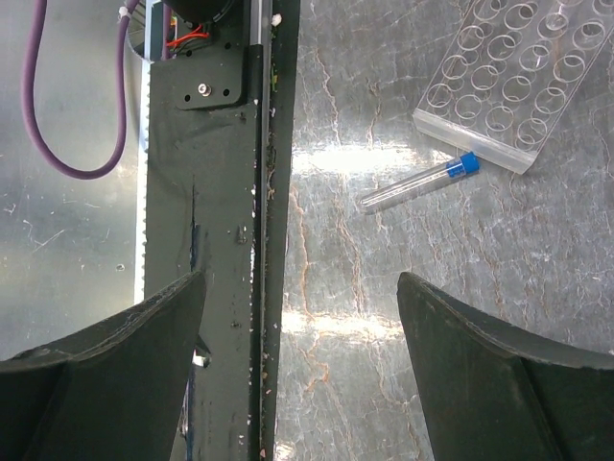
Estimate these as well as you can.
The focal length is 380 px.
Do you think pixel [534, 298] or pixel [111, 239] is closer to the camera?
A: pixel [111, 239] B: pixel [534, 298]
B
I want to know how far pixel [473, 67] is from the camera.
A: 356 mm B: 231 mm C: 550 mm D: 848 mm
B
How far off is pixel [428, 34] from whoever took this picture?
A: 497 mm B: 930 mm C: 142 mm D: 265 mm
D
How far does pixel [602, 334] sit from pixel [396, 152]?
A: 172 mm B: 35 mm C: 101 mm D: 59 mm
A
Estimate the distance between the camera and pixel [396, 152].
A: 455 mm B: 272 mm
B
